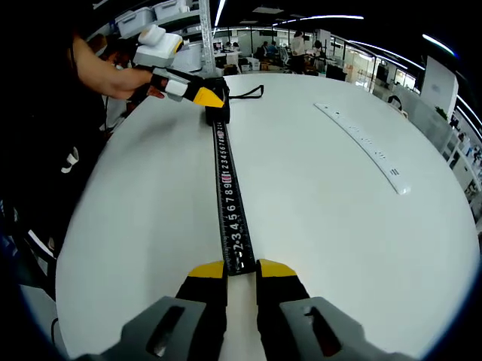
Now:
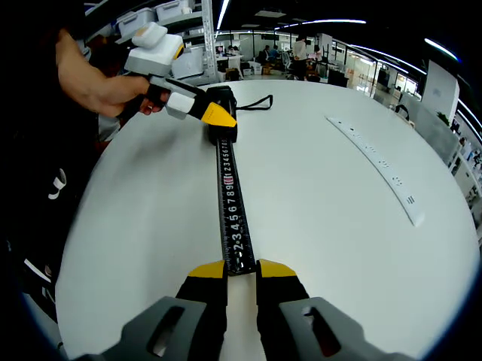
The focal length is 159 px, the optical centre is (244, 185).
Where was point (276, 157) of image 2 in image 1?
[265, 135]
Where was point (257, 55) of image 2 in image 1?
[255, 51]
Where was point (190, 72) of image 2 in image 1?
[188, 68]
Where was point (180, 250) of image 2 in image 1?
[179, 208]
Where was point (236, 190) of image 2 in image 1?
[228, 158]
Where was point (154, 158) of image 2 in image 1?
[158, 140]
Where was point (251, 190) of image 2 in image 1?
[242, 159]
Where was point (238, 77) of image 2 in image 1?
[236, 72]
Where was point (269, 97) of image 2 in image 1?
[261, 87]
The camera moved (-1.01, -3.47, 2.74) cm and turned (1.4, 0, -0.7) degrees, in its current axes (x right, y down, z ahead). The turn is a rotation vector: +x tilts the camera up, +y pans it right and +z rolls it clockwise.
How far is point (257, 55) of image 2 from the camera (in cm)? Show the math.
In image 1: (255, 51)
Lens distortion: too large to triangulate
Estimated depth ≈ 425.9 cm
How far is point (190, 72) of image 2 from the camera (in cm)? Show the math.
In image 1: (188, 68)
Lens distortion: too large to triangulate
Estimated depth ≈ 101.4 cm
